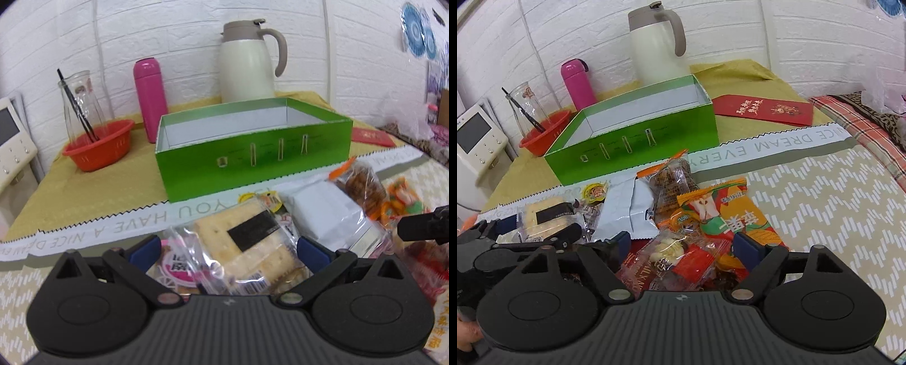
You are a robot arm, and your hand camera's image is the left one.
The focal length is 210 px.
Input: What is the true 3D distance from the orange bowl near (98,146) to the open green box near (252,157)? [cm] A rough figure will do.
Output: 29 cm
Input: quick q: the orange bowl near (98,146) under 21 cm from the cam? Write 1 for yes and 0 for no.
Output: 0
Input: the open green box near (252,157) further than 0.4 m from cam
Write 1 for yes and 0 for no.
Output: 0
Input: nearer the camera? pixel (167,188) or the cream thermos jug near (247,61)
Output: Pixel (167,188)
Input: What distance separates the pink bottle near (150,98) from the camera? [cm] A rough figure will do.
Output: 40 cm
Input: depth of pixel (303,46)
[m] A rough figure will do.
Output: 0.49 m
